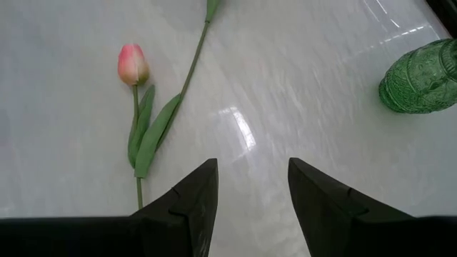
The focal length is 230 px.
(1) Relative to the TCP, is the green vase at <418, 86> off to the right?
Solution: Yes.
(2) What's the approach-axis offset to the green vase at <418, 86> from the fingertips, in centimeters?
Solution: Approx. 14.3 cm.
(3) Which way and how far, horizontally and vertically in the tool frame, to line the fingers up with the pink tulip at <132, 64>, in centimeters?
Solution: It's 11.6 cm left and 3.5 cm up in the gripper's frame.
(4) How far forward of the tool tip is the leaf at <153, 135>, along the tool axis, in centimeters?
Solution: The leaf at <153, 135>: 13.5 cm.
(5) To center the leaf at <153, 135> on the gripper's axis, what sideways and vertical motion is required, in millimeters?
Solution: In the gripper's own frame, pointing the fingers straight at the leaf at <153, 135> calls for a shift of 94 mm left and 37 mm down.
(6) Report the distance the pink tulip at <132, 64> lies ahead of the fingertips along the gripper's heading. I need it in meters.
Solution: Close to 0.160 m.
